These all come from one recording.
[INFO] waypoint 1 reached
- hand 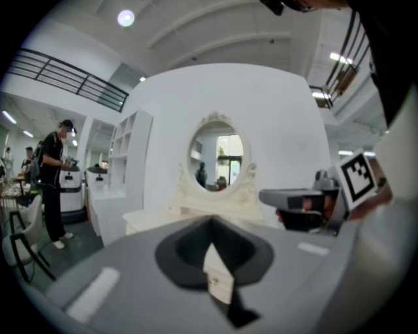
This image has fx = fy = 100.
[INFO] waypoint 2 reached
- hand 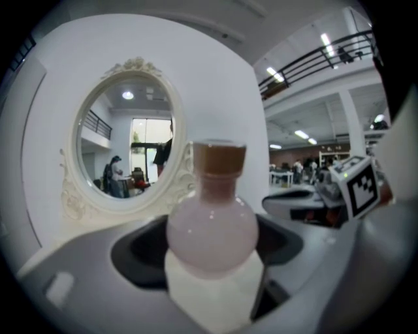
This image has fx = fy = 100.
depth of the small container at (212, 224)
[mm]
approx. 61 millimetres
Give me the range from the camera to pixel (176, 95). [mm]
approx. 358 millimetres
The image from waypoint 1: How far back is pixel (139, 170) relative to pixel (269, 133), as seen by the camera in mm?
approx. 457 millimetres
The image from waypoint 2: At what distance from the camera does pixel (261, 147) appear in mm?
approx. 656 millimetres
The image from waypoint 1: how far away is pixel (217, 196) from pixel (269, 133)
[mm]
approx. 596 millimetres
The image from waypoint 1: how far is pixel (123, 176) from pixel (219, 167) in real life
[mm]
approx. 1662 millimetres
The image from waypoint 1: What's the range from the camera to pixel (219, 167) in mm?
approx. 752 millimetres
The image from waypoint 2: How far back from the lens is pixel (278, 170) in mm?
approx. 4076 millimetres
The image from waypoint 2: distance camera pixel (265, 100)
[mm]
approx. 2198 millimetres
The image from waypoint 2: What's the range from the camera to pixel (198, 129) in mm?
approx. 451 millimetres
